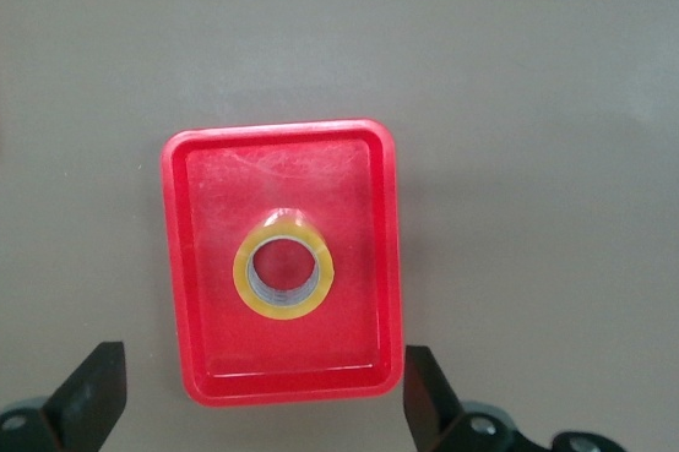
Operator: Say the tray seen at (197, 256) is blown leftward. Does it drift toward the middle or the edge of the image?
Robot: the edge
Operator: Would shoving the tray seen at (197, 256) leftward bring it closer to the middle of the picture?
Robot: no
